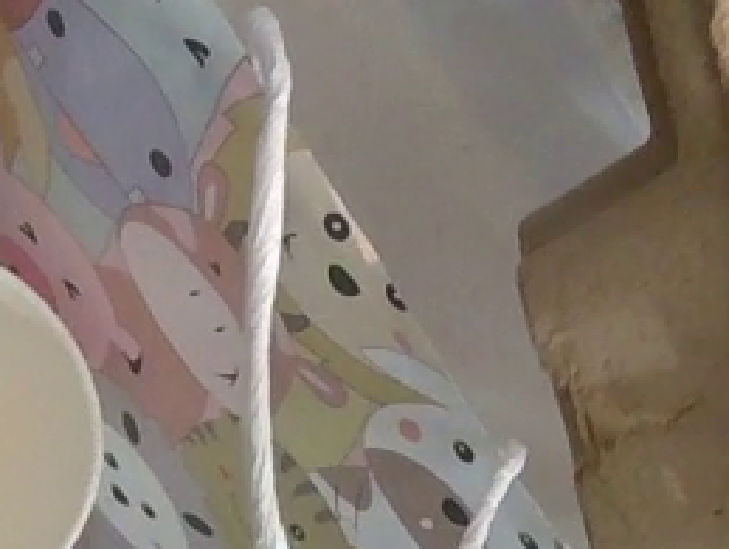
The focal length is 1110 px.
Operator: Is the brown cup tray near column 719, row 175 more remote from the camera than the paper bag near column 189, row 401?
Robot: no
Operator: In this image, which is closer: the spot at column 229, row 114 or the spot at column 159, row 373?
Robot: spot at column 229, row 114
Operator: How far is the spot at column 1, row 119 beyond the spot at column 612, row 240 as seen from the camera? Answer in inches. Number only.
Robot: 3
